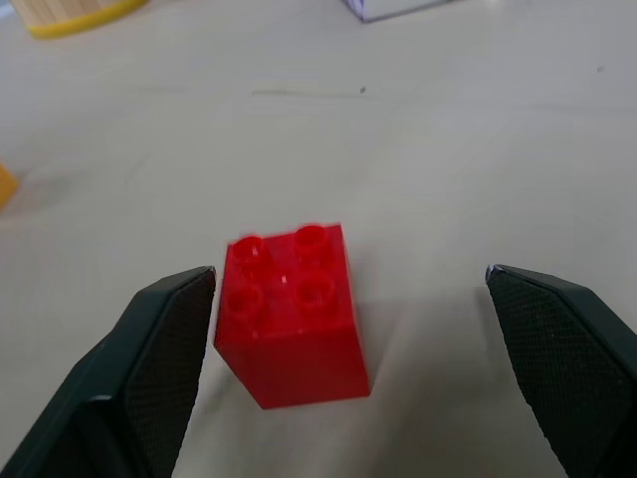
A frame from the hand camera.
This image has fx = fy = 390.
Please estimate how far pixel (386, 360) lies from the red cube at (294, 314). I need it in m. 0.036 m
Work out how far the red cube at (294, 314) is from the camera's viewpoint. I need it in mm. 85 mm
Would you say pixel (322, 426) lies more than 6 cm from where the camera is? yes
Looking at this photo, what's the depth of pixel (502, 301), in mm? 91 mm
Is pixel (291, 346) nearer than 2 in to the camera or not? no
